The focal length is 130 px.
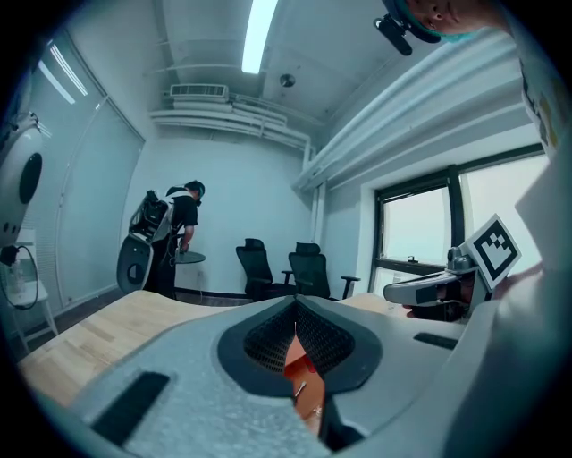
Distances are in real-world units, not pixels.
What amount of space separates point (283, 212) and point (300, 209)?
0.314 m

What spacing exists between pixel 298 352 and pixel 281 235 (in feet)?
6.386

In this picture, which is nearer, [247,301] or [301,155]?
[247,301]

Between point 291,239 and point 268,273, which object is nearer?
point 268,273

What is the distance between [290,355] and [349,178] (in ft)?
6.191

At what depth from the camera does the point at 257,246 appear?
5.947ft

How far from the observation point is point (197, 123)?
1515mm

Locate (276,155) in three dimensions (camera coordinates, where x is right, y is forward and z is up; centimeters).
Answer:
(-23.6, 221.8, 132.4)

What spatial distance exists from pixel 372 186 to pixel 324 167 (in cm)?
62.4

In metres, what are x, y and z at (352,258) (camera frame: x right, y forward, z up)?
(0.704, 1.425, -0.331)

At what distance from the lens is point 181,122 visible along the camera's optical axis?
1386 millimetres

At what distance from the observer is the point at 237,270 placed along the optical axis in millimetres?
1929

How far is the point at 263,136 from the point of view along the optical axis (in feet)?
6.248

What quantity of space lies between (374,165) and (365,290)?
1.418 metres

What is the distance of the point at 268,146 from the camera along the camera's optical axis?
7.141 ft

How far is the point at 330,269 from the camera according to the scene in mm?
1748

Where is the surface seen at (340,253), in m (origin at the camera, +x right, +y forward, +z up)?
(0.640, 1.622, -0.301)

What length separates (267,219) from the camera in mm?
2114

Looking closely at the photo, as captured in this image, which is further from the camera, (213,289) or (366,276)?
(213,289)

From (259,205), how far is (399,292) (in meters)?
2.088

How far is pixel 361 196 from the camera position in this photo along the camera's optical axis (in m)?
1.428
